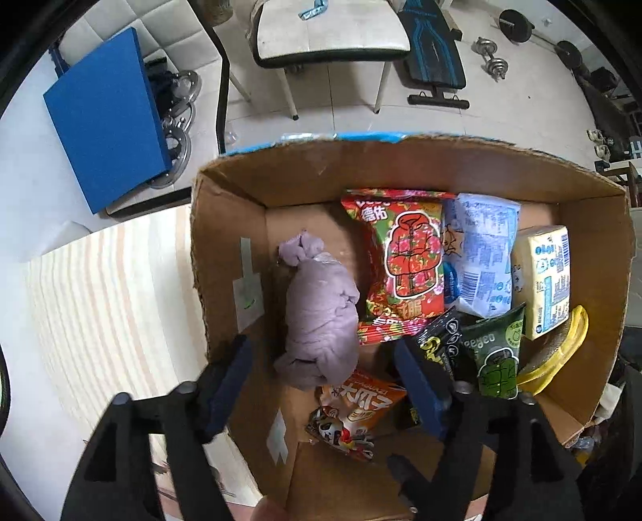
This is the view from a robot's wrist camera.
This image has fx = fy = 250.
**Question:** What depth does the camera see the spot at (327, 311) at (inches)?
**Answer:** 6.1 in

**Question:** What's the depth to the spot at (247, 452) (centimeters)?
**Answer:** 10.7 cm

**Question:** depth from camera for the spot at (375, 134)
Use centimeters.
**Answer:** 8.0 cm

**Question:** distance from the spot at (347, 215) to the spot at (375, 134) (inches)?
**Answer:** 4.1 in

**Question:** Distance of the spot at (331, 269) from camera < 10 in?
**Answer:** yes

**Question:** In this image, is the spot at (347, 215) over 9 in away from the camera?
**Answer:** no

